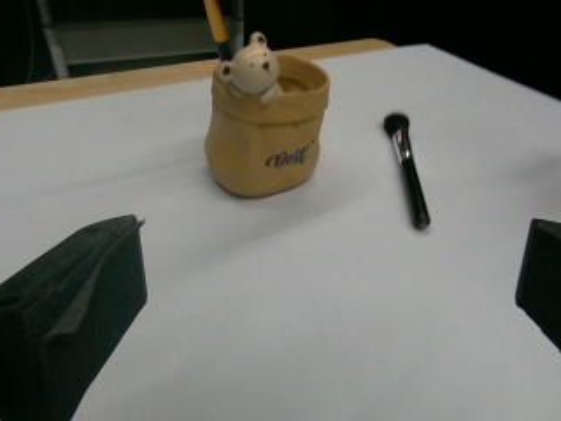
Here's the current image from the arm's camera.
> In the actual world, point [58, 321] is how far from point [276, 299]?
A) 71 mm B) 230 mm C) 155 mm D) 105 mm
C
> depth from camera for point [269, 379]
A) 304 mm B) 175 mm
B
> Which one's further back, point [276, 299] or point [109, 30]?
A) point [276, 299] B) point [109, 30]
B
